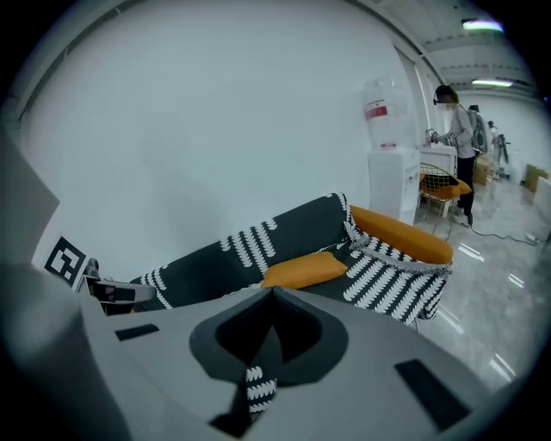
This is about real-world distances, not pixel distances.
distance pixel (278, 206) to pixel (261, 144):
0.326 metres
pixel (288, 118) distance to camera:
0.549 metres
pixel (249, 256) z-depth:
0.639 metres
